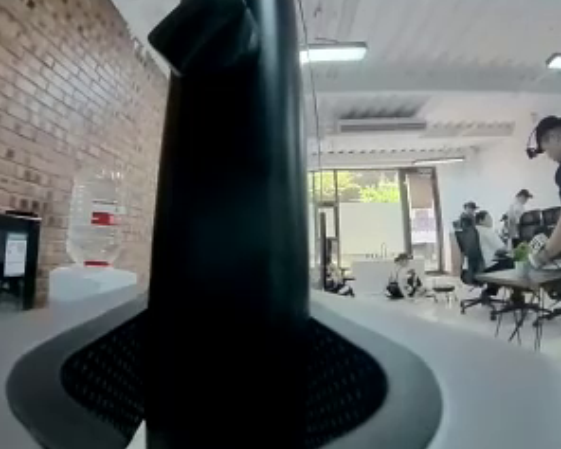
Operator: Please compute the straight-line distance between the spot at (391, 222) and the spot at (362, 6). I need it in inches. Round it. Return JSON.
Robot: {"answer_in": 121}
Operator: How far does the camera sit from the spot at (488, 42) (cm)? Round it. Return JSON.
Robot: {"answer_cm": 214}
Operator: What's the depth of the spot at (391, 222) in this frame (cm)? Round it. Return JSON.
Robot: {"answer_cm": 421}
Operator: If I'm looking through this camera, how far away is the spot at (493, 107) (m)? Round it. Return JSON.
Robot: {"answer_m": 3.42}
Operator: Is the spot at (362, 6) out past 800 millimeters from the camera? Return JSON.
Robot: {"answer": true}
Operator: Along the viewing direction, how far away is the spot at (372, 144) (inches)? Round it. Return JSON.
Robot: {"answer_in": 161}
